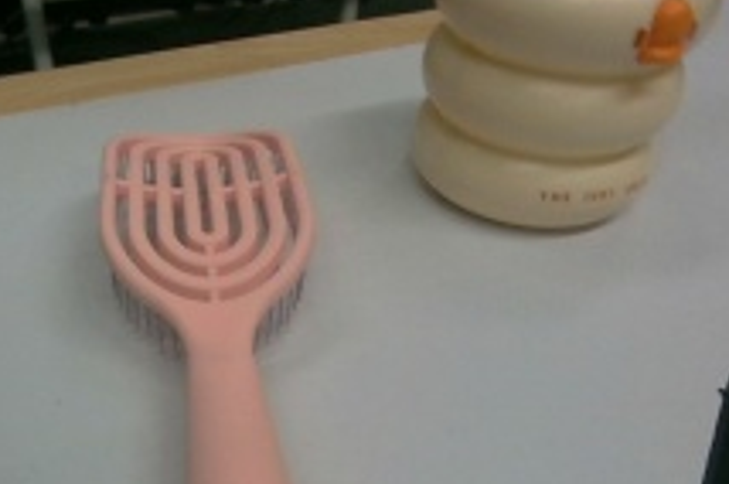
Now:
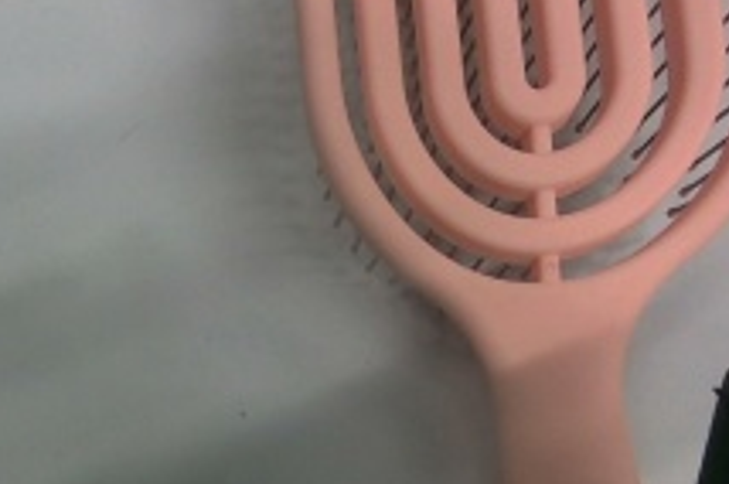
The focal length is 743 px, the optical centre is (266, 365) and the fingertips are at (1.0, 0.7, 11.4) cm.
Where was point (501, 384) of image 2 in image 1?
[189, 345]
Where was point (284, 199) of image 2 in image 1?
[102, 321]
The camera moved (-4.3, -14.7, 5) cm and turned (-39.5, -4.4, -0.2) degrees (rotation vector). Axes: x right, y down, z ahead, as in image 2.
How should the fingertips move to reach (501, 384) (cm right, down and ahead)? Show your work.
In image 1: (189, 345)
Lens distortion: small
Without the rotation = (189, 345) rotated by (39.5, 4.4, 0.2) degrees = (235, -280)
Shift in y = -280 - 384 = -664 px
Pixels from centre = -280 - 365 = -645 px
Depth = (focal length * move down - pixels from centre * move ahead) / shift = (743 * (-14.7) - (-645) * 5) / (-664) = (-10922.1 - (-3225)) / (-664) = -7697.1 / (-664) = 11.6 cm
Right of the camera = (x - centre x) * depth / focal length = (501 - 266) * 11.6 / 743 = 3.7 cm
Down from the camera = (y - centre y) * depth / focal length = (384 - 365) * 11.6 / 743 = 0.3 cm
Offset = (right, down, depth) - fingertips = (3.7, 0.3, 11.6) - (1.0, 0.7, 11.4) = (2.7, -0.4, 0.2) cm
Between the fingers? maybe
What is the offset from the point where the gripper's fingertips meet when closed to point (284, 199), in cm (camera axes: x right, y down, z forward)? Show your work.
In image 1: (102, 321)
Lens distortion: small
Without the rotation = (102, 321) rotated by (39.5, 4.4, 0.2) degrees = (117, -319)
Shift in y = -319 - 199 = -518 px
Pixels from centre = -319 - 365 = -684 px
Depth = (focal length * move down - pixels from centre * move ahead) / shift = (743 * (-14.7) - (-684) * 5) / (-518) = (-10922.1 - (-3420)) / (-518) = -7502.1 / (-518) = 14.5 cm
Right of the camera = (x - centre x) * depth / focal length = (284 - 266) * 14.5 / 743 = 0.4 cm
Down from the camera = (y - centre y) * depth / focal length = (199 - 365) * 14.5 / 743 = -3.2 cm
Offset = (right, down, depth) - fingertips = (0.4, -3.2, 14.5) - (1.0, 0.7, 11.4) = (-0.6, -3.9, 3.1) cm
Between the fingers? no
